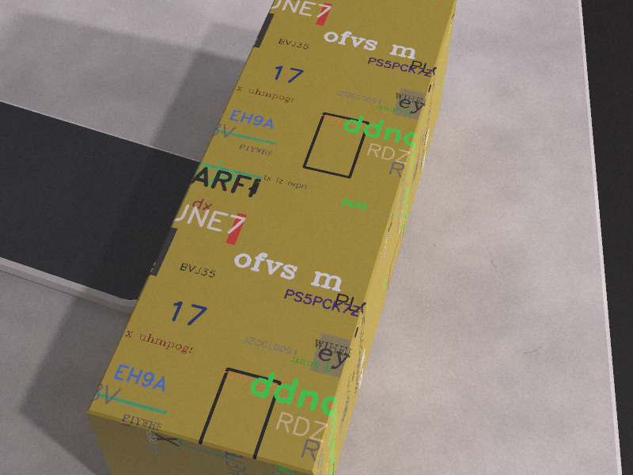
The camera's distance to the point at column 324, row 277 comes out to 31.5 cm.
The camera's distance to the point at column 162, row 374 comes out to 29.5 cm.
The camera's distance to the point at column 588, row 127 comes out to 43.8 cm.
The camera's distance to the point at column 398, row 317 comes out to 38.2 cm.
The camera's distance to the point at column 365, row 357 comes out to 35.6 cm.
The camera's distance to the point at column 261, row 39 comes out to 37.6 cm.
